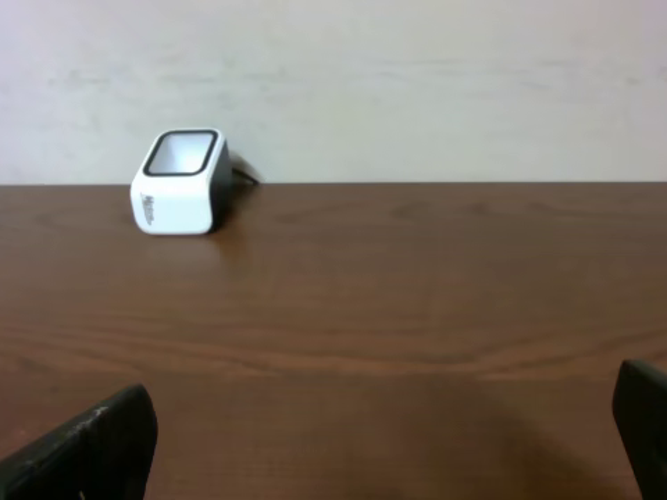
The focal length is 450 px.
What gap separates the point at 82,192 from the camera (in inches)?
25.24

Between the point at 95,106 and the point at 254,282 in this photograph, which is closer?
the point at 254,282

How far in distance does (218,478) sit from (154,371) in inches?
4.32

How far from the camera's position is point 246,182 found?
632 millimetres

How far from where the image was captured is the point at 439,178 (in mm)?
590

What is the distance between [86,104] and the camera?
605 millimetres

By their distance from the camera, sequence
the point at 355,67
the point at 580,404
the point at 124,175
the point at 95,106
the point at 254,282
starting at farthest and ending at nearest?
1. the point at 124,175
2. the point at 95,106
3. the point at 355,67
4. the point at 254,282
5. the point at 580,404

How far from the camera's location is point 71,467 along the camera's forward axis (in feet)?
0.23

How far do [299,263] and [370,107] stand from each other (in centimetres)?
22.9

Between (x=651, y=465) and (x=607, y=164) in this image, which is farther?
(x=607, y=164)

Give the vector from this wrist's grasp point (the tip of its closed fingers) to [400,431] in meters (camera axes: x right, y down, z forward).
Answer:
(0.035, 0.079, 0.184)

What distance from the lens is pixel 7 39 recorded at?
0.58m

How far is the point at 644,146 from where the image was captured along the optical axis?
530 millimetres

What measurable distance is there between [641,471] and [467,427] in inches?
8.29

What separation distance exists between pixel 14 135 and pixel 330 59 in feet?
1.47

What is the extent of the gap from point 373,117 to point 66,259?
0.38 metres

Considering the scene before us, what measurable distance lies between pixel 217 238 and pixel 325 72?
234 mm

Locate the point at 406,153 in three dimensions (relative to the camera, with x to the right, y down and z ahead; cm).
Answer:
(9.6, -12.5, 57.9)

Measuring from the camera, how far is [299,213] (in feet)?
1.79

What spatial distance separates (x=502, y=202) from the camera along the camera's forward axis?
53.7 cm

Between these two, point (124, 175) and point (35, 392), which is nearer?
point (35, 392)

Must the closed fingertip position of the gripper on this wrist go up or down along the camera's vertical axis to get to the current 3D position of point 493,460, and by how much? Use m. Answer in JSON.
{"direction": "down", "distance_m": 0.088}

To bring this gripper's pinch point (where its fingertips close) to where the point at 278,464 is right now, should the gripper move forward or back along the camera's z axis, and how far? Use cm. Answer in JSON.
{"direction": "forward", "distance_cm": 17.3}

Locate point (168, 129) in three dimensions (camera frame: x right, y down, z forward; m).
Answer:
(-0.214, -0.158, 0.608)

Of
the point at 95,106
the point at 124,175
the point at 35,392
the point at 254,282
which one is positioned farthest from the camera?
the point at 124,175

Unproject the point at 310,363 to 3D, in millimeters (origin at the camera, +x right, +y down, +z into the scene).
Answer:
(-16, 83, 334)

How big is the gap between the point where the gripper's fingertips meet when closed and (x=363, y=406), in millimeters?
214
